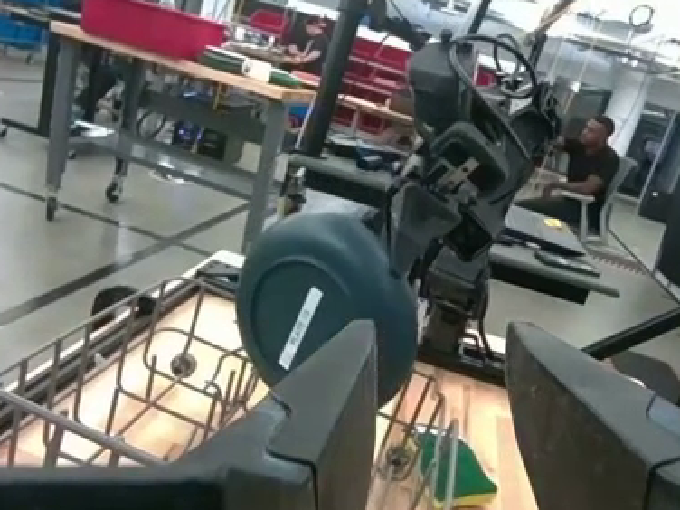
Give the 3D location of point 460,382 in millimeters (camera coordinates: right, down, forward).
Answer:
(168, 176, 805)

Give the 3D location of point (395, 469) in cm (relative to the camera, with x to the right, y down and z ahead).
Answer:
(5.6, 21.5, 58.9)

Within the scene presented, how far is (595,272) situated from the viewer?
1307mm

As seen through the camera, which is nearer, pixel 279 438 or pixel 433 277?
pixel 279 438

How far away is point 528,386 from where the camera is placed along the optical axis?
9.1cm

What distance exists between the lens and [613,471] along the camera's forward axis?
0.211 ft

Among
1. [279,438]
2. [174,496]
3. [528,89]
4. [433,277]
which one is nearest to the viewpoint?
[174,496]

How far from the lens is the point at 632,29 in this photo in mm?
4316

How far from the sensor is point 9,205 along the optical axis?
127.07 inches

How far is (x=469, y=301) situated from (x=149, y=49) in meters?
2.346

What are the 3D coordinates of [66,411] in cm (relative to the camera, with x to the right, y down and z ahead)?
(-23.8, 13.7, 53.5)

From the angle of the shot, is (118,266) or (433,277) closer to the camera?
(433,277)

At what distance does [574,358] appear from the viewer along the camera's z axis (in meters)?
0.086

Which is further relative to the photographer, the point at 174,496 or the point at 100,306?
the point at 100,306

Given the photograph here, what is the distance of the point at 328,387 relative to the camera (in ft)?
0.256

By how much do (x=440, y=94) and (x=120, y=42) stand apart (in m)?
2.545

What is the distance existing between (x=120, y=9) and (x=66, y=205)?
1.230 metres

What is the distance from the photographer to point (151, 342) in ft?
2.088

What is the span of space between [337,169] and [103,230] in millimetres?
2290

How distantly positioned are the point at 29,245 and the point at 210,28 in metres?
1.322

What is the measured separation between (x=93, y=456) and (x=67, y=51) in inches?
117.60

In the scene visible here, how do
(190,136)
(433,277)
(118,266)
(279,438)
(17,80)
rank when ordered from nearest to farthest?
(279,438) < (433,277) < (118,266) < (190,136) < (17,80)

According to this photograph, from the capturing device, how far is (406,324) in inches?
18.44
